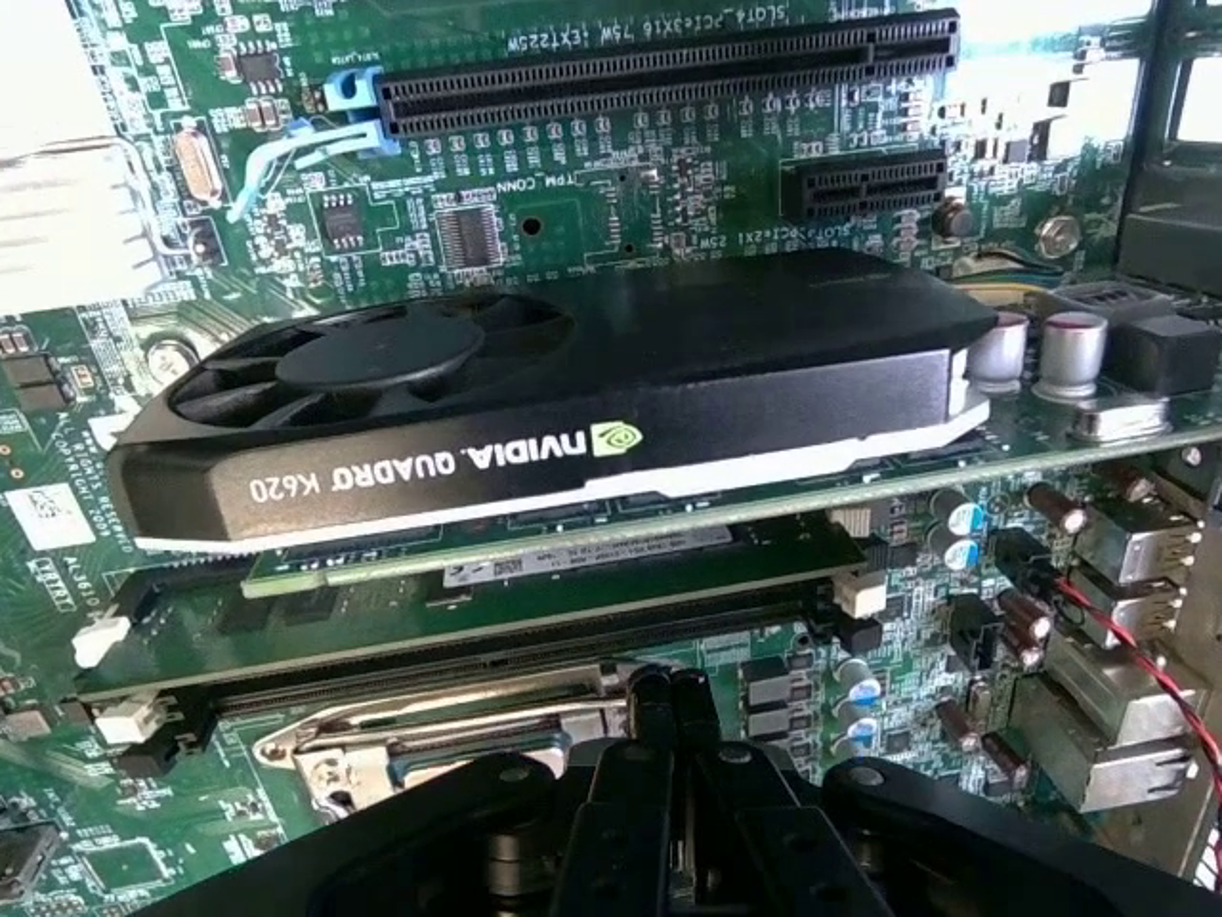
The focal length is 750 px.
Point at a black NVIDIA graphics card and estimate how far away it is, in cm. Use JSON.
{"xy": [680, 381], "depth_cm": 7.0}
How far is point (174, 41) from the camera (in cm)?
11.0
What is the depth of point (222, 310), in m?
0.128
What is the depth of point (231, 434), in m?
0.069
